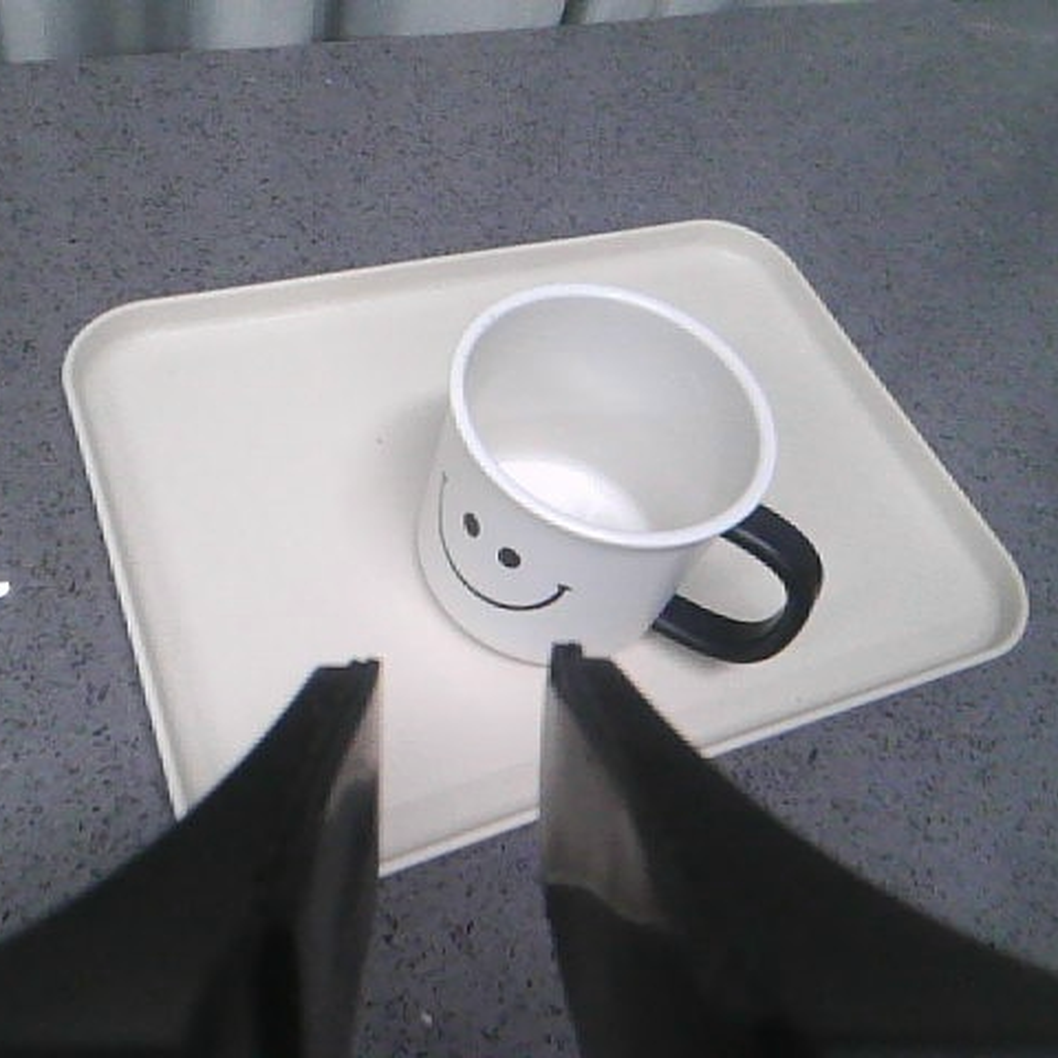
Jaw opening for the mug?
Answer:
That'd be about 95mm.
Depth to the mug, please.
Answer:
About 355mm from the camera.
